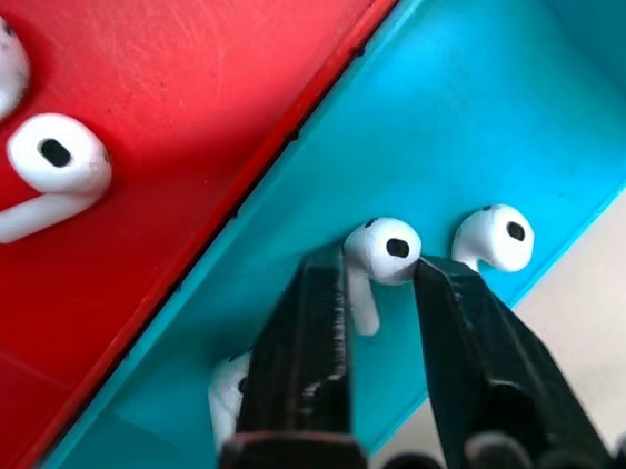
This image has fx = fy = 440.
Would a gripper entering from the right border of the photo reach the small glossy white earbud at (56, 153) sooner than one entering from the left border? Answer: no
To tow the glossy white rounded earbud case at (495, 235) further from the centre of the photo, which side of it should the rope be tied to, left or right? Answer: right
